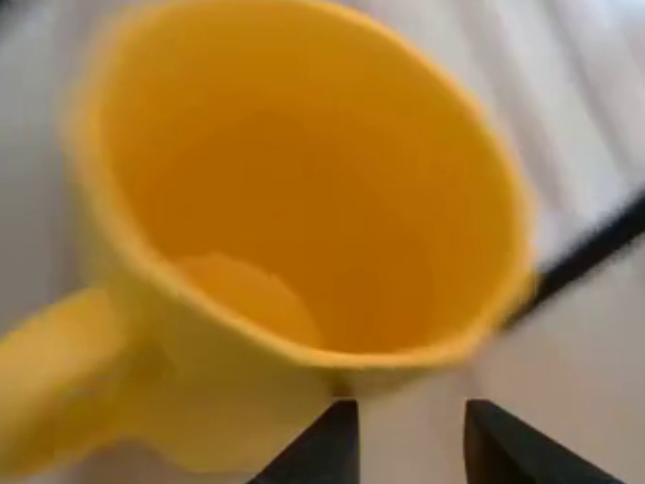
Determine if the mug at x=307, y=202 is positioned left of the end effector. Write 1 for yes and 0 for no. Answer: 1
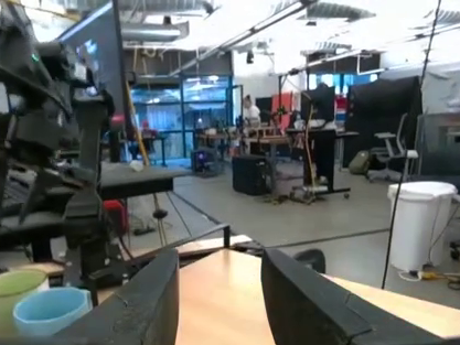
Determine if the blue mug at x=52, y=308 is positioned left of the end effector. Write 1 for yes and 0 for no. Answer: 1
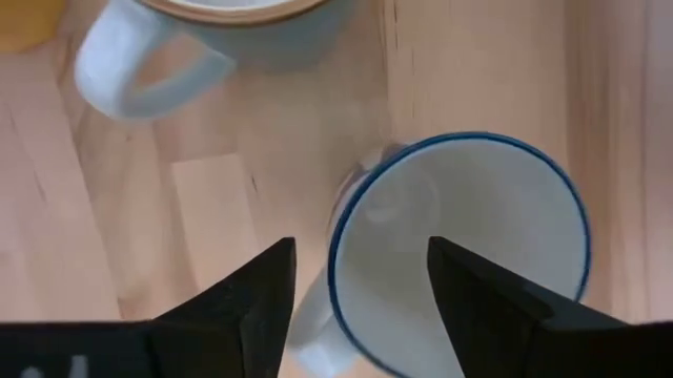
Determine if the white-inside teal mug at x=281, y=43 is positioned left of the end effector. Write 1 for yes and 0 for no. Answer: 1
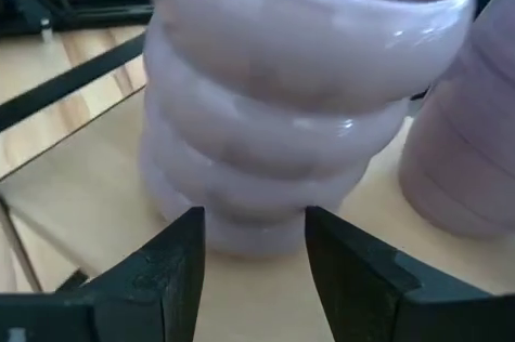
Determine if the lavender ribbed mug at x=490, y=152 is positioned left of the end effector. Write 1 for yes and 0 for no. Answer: 0
